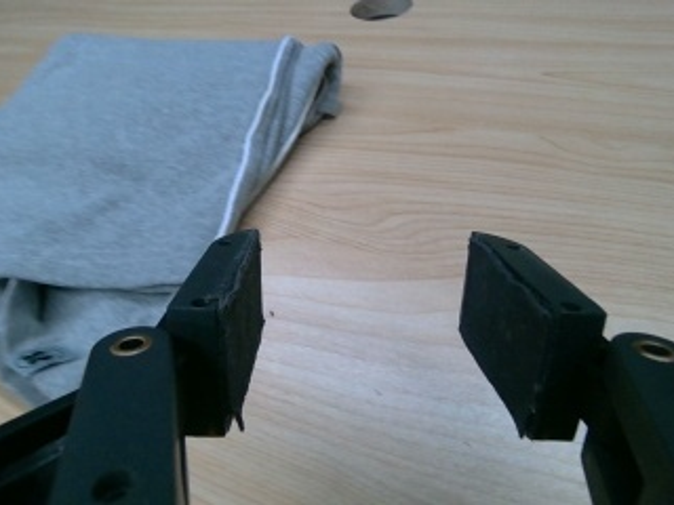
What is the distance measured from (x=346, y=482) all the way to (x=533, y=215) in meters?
0.136

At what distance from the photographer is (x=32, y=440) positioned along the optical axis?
0.062 m

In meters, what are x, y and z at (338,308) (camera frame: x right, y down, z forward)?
(0.000, 0.023, 0.188)

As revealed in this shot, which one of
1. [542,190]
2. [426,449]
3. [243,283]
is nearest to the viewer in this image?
[243,283]

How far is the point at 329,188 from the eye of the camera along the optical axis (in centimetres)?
23.5

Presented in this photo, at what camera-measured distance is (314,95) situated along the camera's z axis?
0.257m

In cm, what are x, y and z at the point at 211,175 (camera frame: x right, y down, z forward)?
(-6.3, -3.8, 22.7)

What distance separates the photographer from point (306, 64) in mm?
250

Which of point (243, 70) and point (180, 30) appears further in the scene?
point (180, 30)

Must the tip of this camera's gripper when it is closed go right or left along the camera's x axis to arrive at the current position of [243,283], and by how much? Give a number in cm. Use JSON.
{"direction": "left", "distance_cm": 2.3}

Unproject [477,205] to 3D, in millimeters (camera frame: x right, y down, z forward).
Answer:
(65, -22, 213)

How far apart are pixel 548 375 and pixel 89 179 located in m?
0.228

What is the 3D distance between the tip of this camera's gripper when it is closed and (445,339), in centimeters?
7.4

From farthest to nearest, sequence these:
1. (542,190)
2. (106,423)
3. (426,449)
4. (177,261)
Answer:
(542,190) > (177,261) > (426,449) > (106,423)

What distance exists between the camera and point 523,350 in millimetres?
77

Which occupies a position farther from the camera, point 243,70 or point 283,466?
point 243,70

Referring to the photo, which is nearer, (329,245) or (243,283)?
(243,283)

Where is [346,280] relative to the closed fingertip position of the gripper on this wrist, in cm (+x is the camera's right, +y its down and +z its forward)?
(-0.2, 0.6, 8.4)

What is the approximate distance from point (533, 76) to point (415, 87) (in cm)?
6.9

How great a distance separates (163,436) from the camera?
0.052 m

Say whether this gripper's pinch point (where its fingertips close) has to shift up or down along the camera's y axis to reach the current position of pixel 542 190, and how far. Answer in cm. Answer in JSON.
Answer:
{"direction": "up", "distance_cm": 3.5}

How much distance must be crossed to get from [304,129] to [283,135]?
25 millimetres

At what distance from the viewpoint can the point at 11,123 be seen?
10.25 inches

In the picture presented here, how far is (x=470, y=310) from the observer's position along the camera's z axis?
96mm

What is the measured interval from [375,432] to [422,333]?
0.041 meters

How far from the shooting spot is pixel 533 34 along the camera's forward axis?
30.3cm

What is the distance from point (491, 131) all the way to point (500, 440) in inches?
6.38
